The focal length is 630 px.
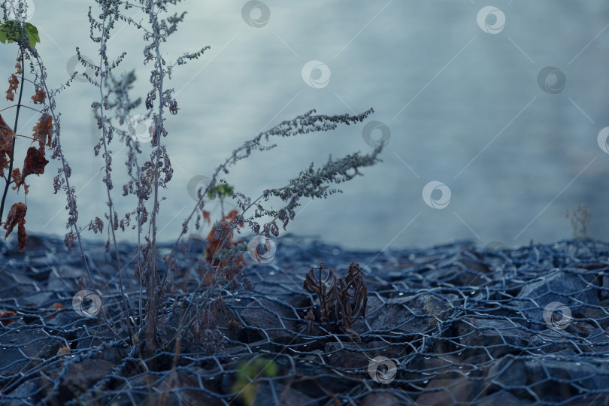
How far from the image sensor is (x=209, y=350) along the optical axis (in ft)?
7.01

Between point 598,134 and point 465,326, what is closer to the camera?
point 465,326

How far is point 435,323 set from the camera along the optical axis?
2.56 metres

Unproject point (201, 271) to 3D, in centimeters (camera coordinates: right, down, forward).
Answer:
(-47, 31, 283)

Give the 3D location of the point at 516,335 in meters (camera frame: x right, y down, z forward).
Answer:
(0.80, 0.50, 2.35)

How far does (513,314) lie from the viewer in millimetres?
2775

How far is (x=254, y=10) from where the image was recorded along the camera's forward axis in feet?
34.4

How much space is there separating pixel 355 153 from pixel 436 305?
1.00 m

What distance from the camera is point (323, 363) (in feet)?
6.90

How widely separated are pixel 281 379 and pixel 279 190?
640 mm

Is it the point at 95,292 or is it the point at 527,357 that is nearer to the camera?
the point at 527,357

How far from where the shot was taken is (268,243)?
7.54 ft

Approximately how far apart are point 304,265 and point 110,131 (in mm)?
2004

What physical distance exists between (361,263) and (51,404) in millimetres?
2683

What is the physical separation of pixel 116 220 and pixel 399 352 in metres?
1.15

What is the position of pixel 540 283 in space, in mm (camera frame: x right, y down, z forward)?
(1169, 401, 3100)

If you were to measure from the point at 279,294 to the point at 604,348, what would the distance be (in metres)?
1.43

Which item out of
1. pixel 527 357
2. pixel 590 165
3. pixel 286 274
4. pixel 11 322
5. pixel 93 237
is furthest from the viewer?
pixel 590 165

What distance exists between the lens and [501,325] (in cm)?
250

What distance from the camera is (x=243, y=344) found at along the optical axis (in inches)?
92.9

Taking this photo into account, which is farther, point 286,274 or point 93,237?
point 93,237

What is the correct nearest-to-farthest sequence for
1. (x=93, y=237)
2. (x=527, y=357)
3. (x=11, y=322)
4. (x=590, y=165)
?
(x=527, y=357) < (x=11, y=322) < (x=93, y=237) < (x=590, y=165)

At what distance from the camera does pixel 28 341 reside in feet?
8.34
